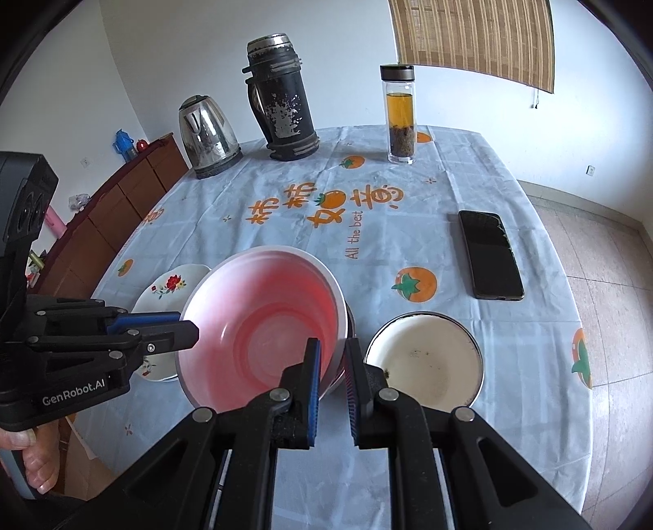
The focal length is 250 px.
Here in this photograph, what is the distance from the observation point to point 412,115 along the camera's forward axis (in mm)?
400

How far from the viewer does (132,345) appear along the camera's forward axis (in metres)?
0.092

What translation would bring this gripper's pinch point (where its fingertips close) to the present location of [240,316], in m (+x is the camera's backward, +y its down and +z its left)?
(-0.052, -0.009, 0.068)

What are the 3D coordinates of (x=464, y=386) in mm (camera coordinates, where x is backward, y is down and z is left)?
(-184, 93, -120)

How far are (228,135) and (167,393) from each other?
2.217 ft

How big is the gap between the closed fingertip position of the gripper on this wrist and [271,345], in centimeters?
6.5

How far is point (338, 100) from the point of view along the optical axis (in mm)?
1468

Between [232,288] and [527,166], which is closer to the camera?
[232,288]

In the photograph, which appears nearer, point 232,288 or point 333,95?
point 232,288

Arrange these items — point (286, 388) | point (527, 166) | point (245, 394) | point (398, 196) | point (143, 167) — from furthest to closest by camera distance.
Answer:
1. point (143, 167)
2. point (527, 166)
3. point (398, 196)
4. point (245, 394)
5. point (286, 388)

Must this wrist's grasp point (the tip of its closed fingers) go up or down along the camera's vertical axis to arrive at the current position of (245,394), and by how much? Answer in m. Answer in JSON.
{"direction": "down", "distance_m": 0.041}

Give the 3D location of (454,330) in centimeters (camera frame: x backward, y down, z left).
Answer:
(-20.9, 4.6, -11.6)

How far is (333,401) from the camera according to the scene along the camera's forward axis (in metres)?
0.229

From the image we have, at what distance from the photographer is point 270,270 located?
0.561ft

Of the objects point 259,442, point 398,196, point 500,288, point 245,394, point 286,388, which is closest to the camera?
point 259,442

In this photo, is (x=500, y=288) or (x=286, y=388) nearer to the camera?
(x=286, y=388)

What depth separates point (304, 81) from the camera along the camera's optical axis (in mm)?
1382

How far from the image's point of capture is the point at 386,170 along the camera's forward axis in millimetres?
470

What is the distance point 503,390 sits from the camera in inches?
7.74

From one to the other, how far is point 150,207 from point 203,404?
8.044 ft

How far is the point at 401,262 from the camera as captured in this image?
32.0 cm

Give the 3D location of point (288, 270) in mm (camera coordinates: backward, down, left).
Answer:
(-167, -7, 28)

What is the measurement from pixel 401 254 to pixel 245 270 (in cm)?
22.5

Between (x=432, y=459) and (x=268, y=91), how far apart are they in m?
0.623

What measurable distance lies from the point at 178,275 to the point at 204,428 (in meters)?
0.331

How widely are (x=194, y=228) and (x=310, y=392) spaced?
0.500 metres

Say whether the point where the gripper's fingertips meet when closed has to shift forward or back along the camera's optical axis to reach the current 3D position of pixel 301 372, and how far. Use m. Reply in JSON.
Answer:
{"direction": "back", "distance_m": 0.036}
